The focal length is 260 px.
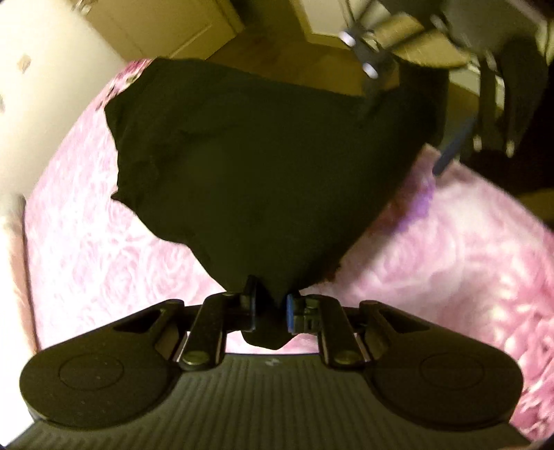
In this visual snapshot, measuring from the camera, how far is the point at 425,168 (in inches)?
7.72

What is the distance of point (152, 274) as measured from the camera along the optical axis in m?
0.279

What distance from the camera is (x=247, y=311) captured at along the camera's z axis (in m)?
0.103

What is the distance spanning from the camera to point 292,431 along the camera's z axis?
39 mm

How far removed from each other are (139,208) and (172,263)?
10.3 centimetres

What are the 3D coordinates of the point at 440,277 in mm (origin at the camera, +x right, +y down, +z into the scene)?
(128, 39, 164)

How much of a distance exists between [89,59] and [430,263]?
187.8 cm

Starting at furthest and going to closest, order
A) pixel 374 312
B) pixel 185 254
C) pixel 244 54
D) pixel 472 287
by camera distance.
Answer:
pixel 244 54
pixel 185 254
pixel 472 287
pixel 374 312

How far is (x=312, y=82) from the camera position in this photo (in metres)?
1.106

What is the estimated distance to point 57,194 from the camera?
57.5cm

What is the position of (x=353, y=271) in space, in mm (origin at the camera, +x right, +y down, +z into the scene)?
(64, 35, 196)

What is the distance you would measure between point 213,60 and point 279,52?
556 mm

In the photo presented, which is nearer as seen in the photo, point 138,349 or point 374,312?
point 138,349

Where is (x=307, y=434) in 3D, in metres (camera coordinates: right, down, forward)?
(0.007, 0.041, 0.038)

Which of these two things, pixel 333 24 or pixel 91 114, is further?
pixel 333 24

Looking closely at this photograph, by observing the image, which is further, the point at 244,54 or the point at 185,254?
the point at 244,54

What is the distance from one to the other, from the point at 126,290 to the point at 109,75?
65.64 inches

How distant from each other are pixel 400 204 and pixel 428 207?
2.5 cm

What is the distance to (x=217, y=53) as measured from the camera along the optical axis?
1594mm

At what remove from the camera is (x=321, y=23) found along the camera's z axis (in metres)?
1.015

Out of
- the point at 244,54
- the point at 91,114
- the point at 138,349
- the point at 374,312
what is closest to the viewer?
the point at 138,349

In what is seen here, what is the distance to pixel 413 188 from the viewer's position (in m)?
0.196

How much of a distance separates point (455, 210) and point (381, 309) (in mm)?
147
